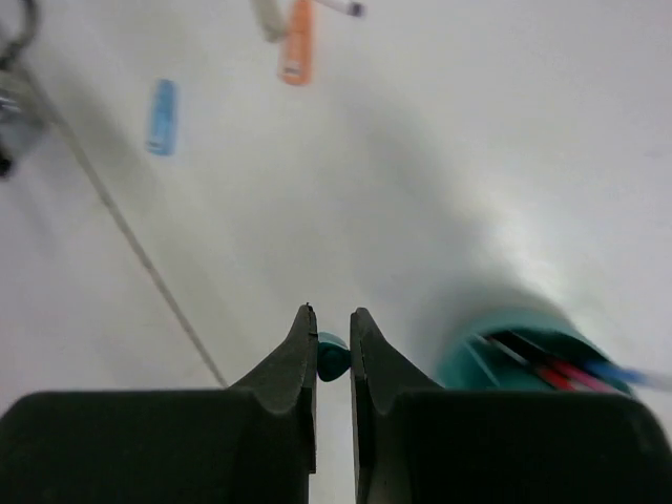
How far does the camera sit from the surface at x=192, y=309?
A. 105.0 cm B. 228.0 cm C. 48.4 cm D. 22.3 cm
C
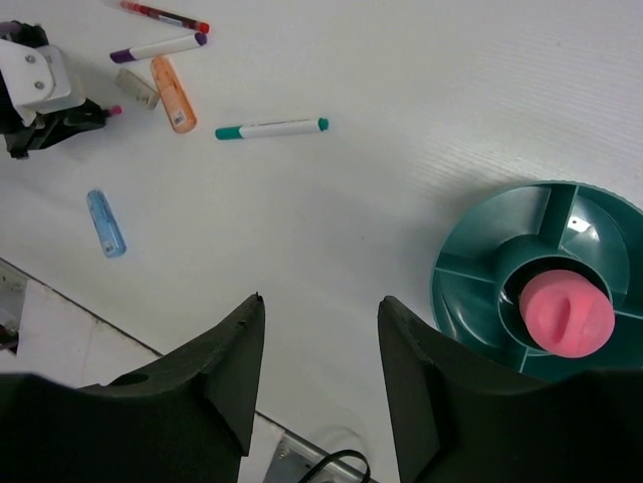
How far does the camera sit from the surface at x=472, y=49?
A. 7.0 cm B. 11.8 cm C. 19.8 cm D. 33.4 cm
D
